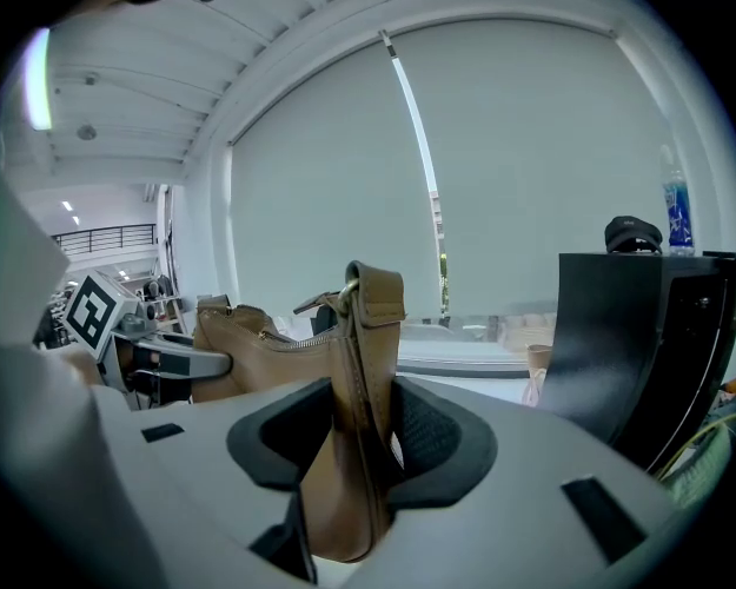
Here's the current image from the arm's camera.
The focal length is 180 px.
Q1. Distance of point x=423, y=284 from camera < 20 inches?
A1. no

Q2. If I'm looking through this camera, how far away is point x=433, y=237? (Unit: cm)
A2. 77 centimetres

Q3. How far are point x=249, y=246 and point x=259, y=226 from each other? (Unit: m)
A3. 0.22 metres

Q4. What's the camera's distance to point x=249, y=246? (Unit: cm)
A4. 129 centimetres

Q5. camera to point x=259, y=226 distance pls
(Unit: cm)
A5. 119 centimetres

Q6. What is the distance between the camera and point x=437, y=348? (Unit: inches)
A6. 46 inches

